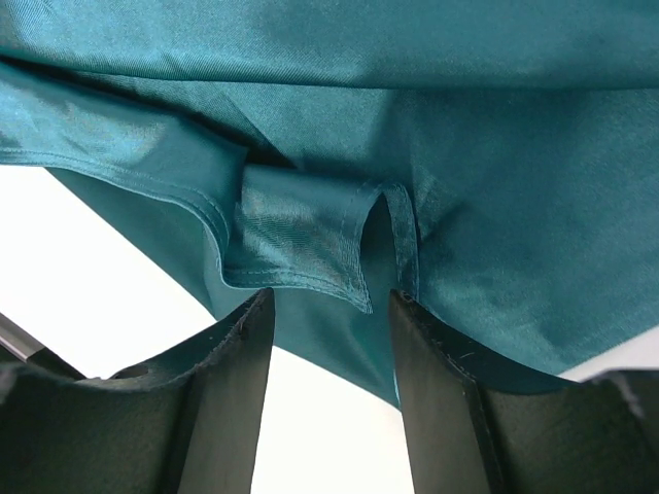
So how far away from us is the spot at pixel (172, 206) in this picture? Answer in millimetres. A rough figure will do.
Approximately 195 mm
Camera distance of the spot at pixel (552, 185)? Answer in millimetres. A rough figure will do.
Approximately 119 mm
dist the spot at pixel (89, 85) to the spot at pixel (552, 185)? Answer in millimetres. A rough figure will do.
Approximately 191 mm
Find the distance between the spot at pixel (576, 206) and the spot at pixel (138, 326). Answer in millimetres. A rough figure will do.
Approximately 259 mm
